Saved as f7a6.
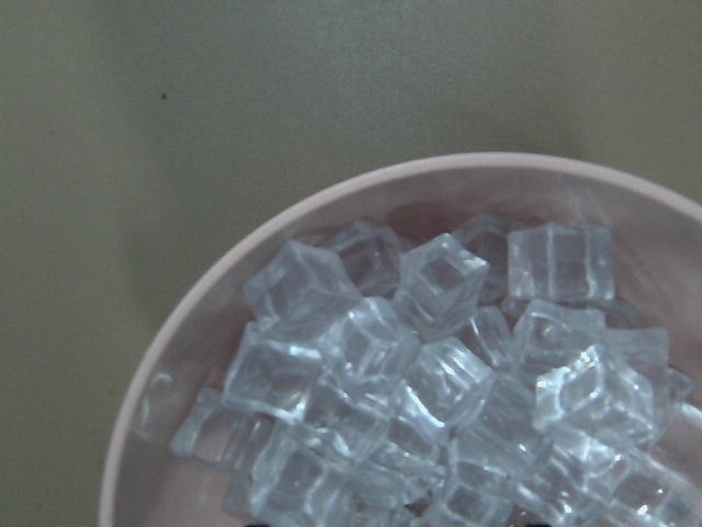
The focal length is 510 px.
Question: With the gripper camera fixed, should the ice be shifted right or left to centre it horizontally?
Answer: Left

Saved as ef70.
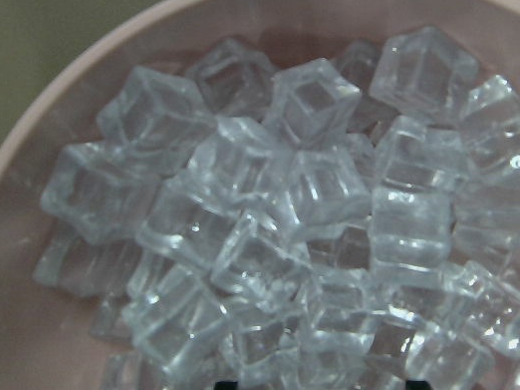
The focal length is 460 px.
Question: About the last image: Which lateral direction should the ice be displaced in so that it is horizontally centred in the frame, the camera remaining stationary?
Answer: Left

